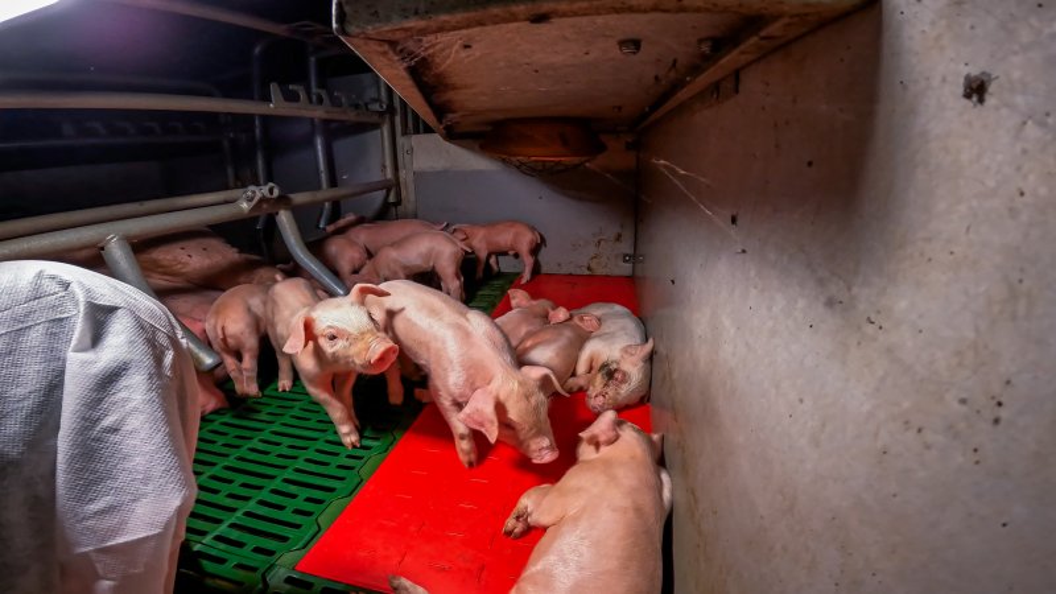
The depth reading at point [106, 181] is 156 centimeters.
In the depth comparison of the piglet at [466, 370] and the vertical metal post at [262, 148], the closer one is the piglet.
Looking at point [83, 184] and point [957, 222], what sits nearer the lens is point [957, 222].
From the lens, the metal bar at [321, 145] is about 172 centimeters away.
